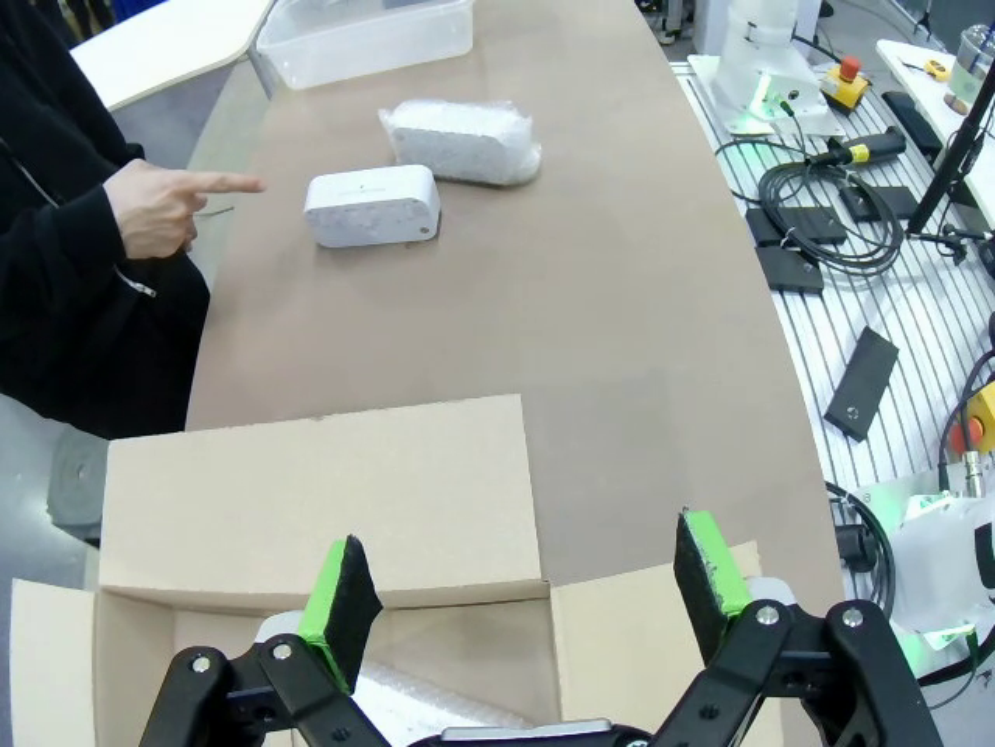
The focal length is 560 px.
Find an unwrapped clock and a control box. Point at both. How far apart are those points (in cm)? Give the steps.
Unwrapped clock: at (375, 207), depth: about 53.1 cm
Control box: at (846, 87), depth: about 77.5 cm
Gap in the image plane: about 83.1 cm
Depth gap = 77.5 - 53.1 = 24.4 cm
Total distance = sqrt(gap in the image plane^2 + depth gap^2) = sqrt(83.1^2 + 24.4^2) = 86.6 cm
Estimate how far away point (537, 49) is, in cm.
72.5
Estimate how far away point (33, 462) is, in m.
1.573
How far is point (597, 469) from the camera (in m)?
0.457
